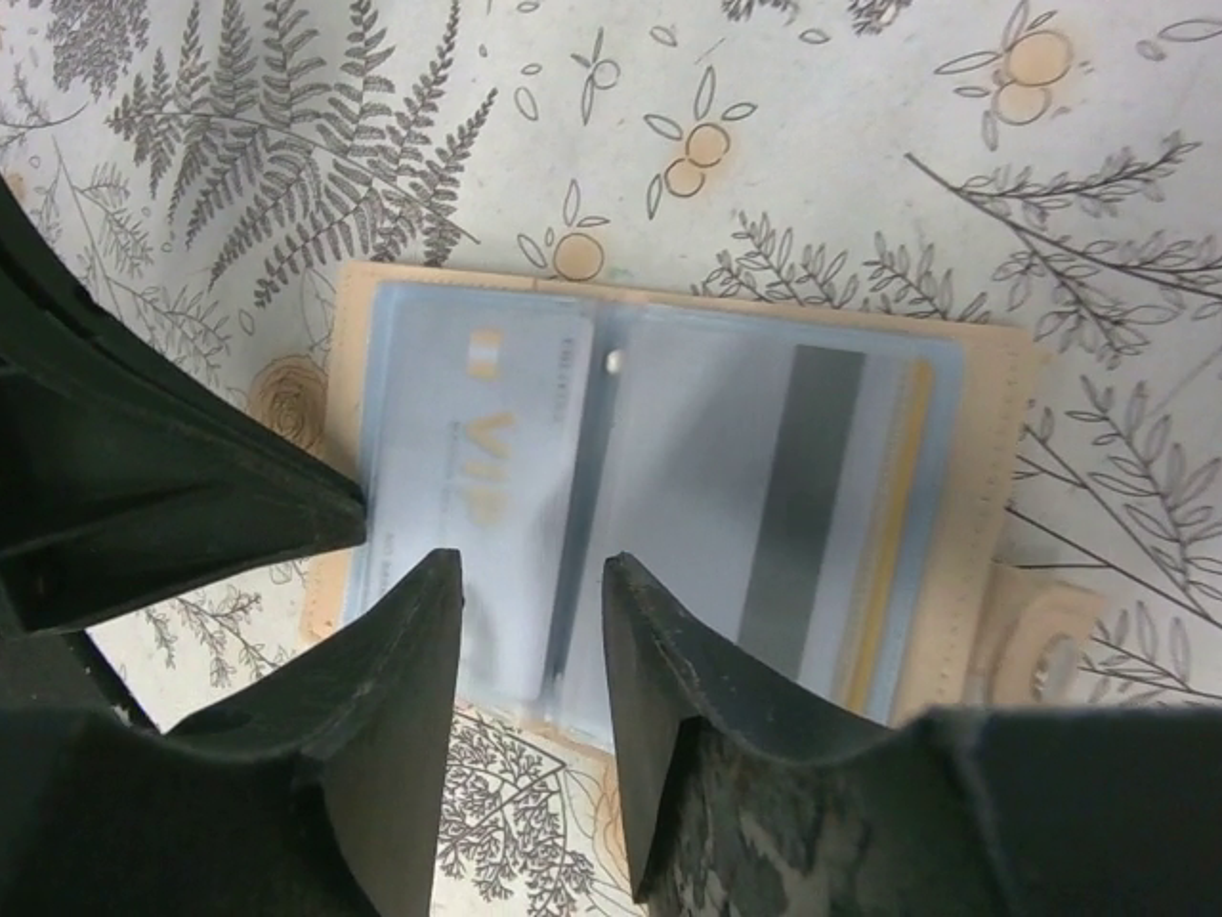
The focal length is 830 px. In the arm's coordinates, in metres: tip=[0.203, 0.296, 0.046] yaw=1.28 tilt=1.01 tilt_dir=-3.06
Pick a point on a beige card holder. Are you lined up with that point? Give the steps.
Beige card holder: at (1001, 354)
Spot straight below the gripper: (626, 554)
Error right in the image ≈ 0.075 m
Error up in the image ≈ 0.038 m
Image right, in the arm's axes = (cos(yaw), sin(yaw)) = (cos(1.28), sin(1.28)) = (0.287, 0.958)
Image up, in the arm's axes = (-sin(yaw), cos(yaw)) = (-0.958, 0.287)
Move = error right × image right + error up × image up = 0.075 × (0.287, 0.958) + 0.038 × (-0.958, 0.287) = (-0.015, 0.083) m
Goal = tip + move = (0.203, 0.296) + (-0.015, 0.083) = (0.188, 0.379) m
Length of the move = √((-0.015)² + 0.083²) = 0.084 m
Lined up (within 0.02 m)? 0.084 ≥ 0.02, so no
